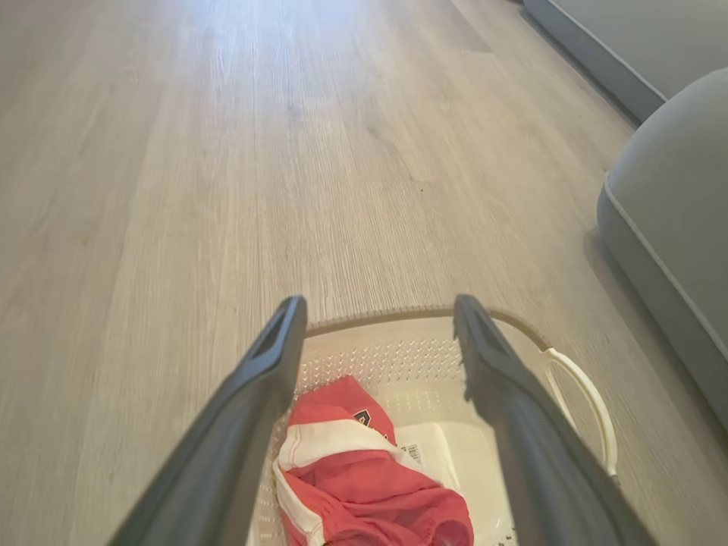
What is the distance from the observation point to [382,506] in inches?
13.60

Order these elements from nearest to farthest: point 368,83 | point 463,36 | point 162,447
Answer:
point 162,447 < point 368,83 < point 463,36

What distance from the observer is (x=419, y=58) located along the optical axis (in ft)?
3.39

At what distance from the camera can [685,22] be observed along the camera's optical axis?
2.605 ft

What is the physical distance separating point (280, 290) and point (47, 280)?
11.88 inches

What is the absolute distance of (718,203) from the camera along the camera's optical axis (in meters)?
0.42

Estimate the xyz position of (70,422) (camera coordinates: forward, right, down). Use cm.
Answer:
(41.6, -31.8, 16.3)

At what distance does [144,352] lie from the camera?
46.8cm

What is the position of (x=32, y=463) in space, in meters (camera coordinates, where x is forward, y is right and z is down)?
(0.390, -0.339, 0.196)

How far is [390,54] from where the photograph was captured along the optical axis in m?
1.03

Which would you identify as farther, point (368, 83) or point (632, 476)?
point (368, 83)

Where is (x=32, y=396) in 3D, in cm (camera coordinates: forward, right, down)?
(42.6, -36.8, 13.8)

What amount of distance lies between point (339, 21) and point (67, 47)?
704mm

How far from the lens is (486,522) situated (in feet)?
1.27

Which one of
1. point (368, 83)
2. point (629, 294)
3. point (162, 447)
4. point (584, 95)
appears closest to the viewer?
point (162, 447)

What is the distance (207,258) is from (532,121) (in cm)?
84.0

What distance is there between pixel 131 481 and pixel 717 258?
72.1 centimetres

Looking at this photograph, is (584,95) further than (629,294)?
Yes

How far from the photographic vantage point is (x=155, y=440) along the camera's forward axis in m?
0.41

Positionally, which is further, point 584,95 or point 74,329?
point 584,95

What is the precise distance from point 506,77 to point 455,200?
2.011ft

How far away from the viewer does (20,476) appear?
38.3cm

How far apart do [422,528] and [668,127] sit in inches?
23.73
